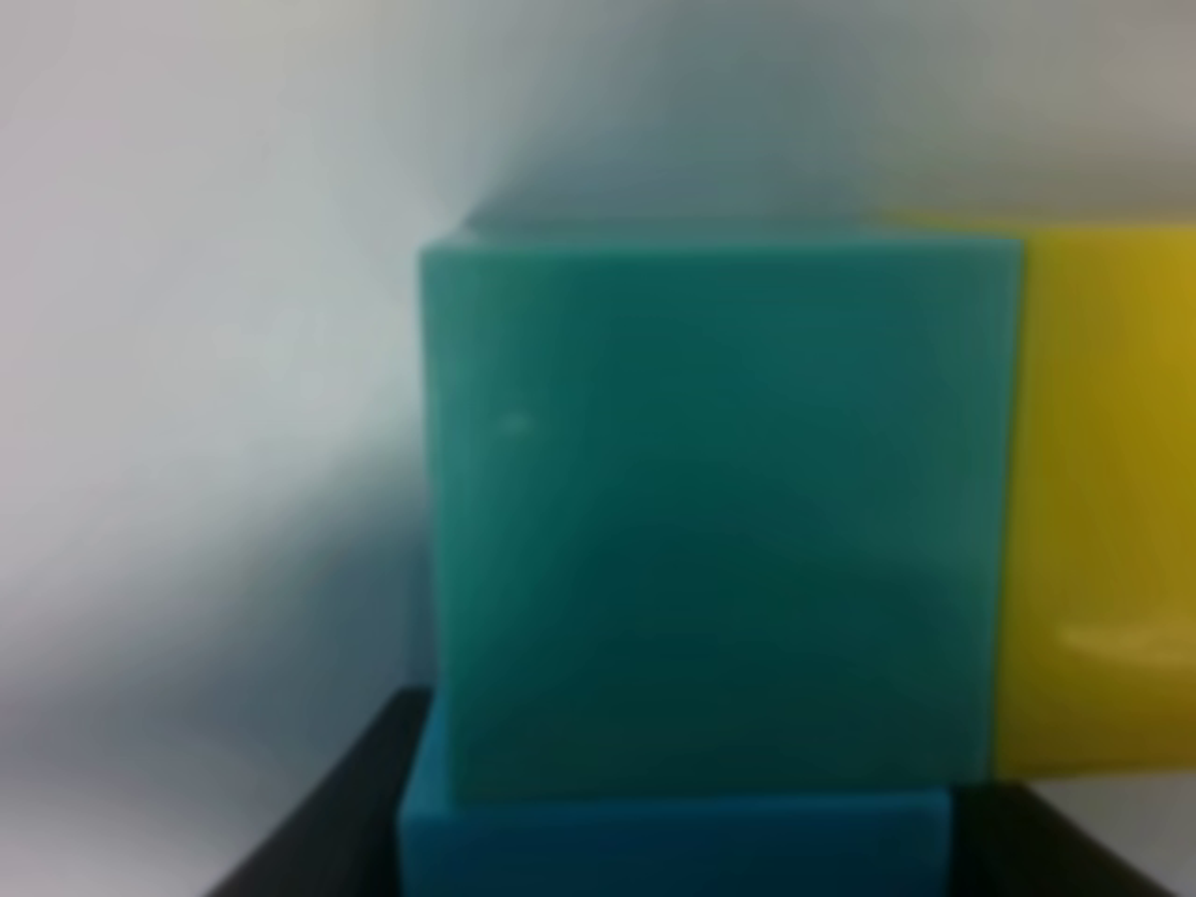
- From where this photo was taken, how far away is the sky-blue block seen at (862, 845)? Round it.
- Approximately 3 in
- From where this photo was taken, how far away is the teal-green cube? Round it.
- Approximately 3 in
